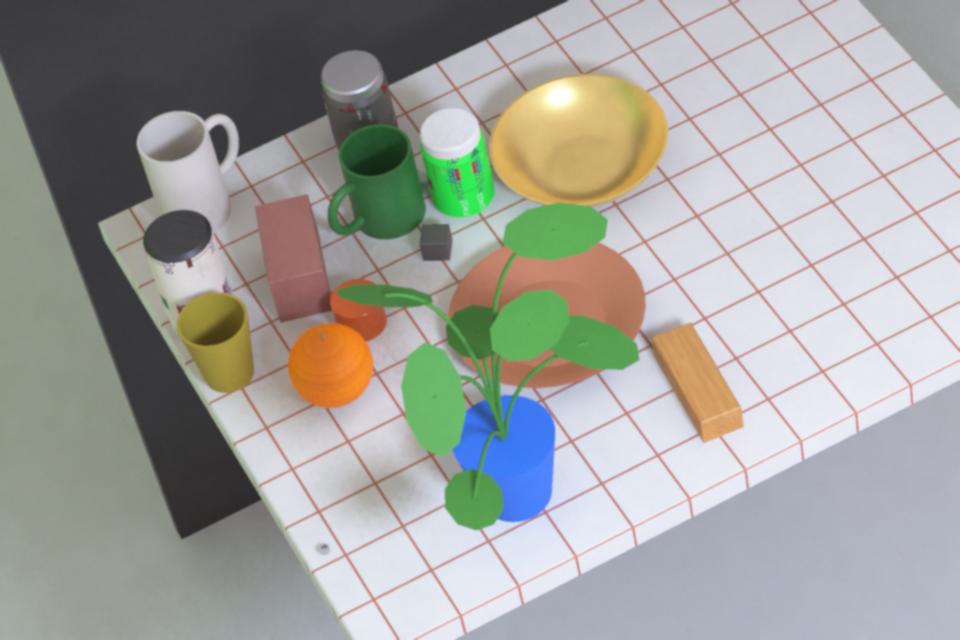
Of the mug at (188, 164) and the spot at (115, 353), the camera is closer to the mug at (188, 164).
Measured from the camera, the farther of the spot at (476, 497) and the spot at (472, 41) is the spot at (472, 41).
Of the spot at (10, 144) and the spot at (117, 142), the one farther from the camera is the spot at (10, 144).
The depth of the cup at (218, 340) is 296 cm.
The camera is separated from the block at (436, 242) by 299 cm.
The z-distance from the camera to the spot at (232, 151) is 309 cm.
distance from the spot at (598, 250) to the block at (436, 242) is roughly 16 cm
The spot at (598, 250) lies at roughly 297 cm from the camera.
